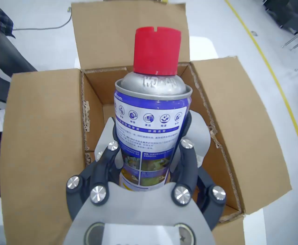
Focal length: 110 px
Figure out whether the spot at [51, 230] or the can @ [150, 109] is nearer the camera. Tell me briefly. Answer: The can @ [150, 109].
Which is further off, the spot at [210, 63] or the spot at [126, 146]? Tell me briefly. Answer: Farther: the spot at [210, 63]
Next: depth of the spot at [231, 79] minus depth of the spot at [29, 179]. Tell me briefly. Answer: The spot at [231, 79] is 9.0 cm farther back.
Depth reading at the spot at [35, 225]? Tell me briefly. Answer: Around 12.6 cm.
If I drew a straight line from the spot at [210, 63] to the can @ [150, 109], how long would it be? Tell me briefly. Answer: About 24.8 cm, straight-line.
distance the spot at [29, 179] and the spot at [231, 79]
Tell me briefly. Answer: Approximately 39.4 cm.
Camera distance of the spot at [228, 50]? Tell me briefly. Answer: Roughly 151.3 cm from the viewpoint.
